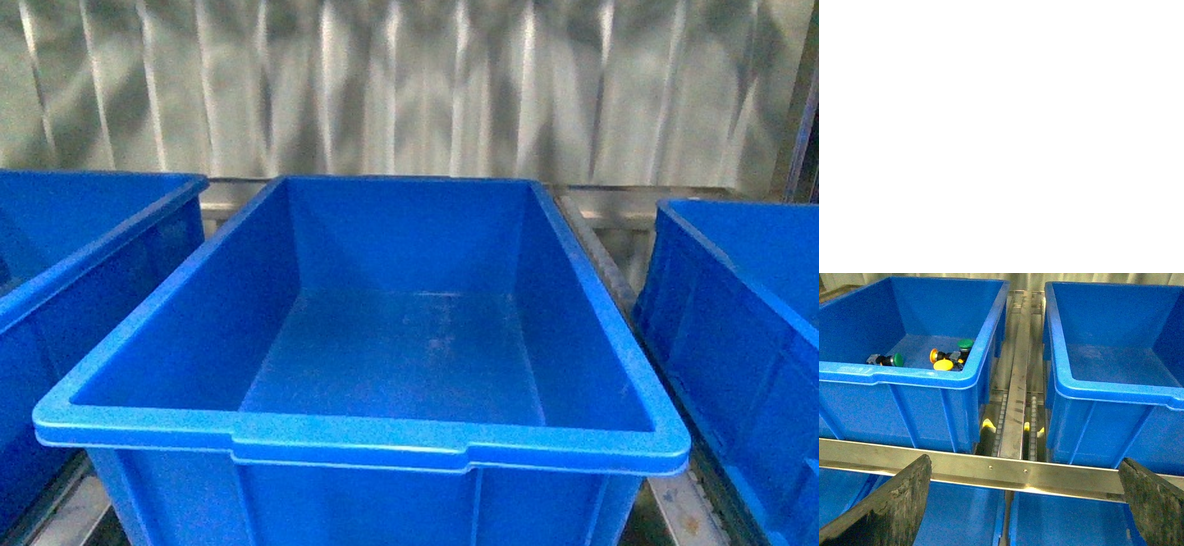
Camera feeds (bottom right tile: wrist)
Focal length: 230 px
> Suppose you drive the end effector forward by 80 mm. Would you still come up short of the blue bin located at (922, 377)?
yes
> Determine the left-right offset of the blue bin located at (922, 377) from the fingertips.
About 4.0 in left, I think.
